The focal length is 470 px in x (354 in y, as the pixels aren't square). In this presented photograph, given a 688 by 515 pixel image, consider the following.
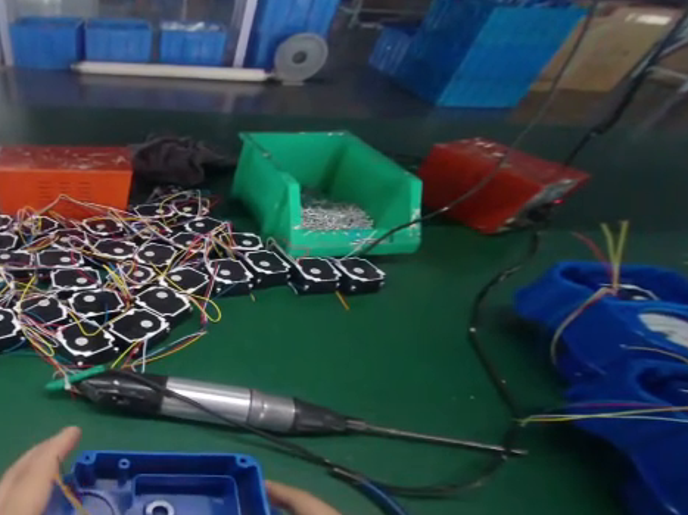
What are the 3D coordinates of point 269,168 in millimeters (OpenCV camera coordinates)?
(-87, -143, 594)

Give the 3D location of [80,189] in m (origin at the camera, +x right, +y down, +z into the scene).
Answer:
(-0.294, -0.116, 0.500)

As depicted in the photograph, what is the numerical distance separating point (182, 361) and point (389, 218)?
14.08 inches

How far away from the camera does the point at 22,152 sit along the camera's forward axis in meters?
0.490

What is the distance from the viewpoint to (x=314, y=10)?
13.696ft

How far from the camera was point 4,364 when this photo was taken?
0.314m

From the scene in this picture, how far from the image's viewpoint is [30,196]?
47.4 cm

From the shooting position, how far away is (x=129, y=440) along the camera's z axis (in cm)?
31.6

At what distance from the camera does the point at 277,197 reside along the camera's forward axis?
571 millimetres

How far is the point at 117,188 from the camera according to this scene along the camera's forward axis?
1.715ft

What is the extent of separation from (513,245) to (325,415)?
49.9 cm

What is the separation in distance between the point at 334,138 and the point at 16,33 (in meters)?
4.879

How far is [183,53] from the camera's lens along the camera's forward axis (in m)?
4.103

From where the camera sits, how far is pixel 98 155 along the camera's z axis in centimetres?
53.1

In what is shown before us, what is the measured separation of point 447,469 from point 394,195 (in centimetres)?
39.2

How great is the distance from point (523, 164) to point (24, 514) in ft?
2.504

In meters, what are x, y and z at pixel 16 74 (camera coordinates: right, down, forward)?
(-2.930, -2.390, 3.892)

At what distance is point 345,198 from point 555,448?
443mm
